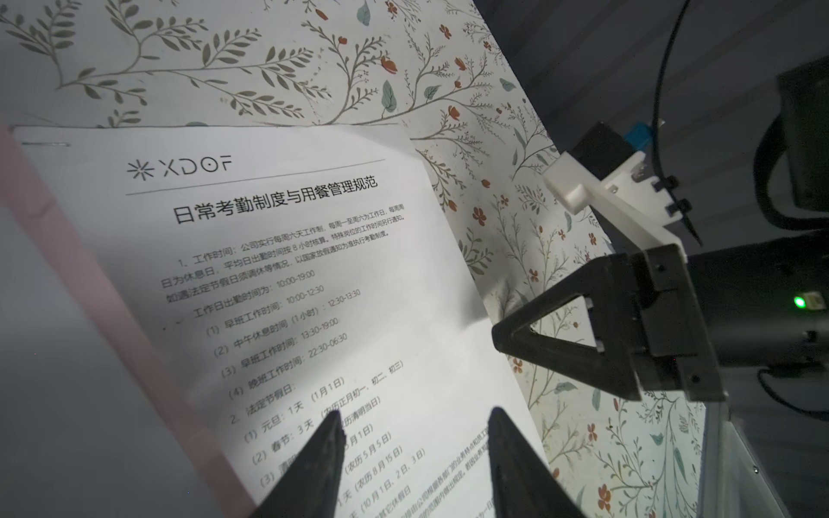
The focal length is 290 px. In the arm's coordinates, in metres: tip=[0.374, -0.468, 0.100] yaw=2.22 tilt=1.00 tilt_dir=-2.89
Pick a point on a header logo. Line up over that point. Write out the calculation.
Header logo: pixel (180, 167)
Going straight down, the gripper lands at: (336, 416)
Gap right in the picture ≈ -0.097 m
Gap up in the picture ≈ 0.111 m
Picture right, in the arm's axes = (cos(yaw), sin(yaw)) = (cos(2.22), sin(2.22)) = (-0.605, 0.797)
Picture up, in the arm's axes = (-sin(yaw), cos(yaw)) = (-0.797, -0.605)
Move = gap right * picture right + gap up * picture up = -0.097 * (-0.605, 0.797) + 0.111 * (-0.797, -0.605) = (-0.030, -0.144) m
Goal = tip + move = (0.374, -0.468) + (-0.030, -0.144) = (0.344, -0.612) m
Distance to move = sqrt((-0.030)^2 + (-0.144)^2) = 0.147 m
Lined up before moving (within 0.02 m)? 0.147 >= 0.02, so no
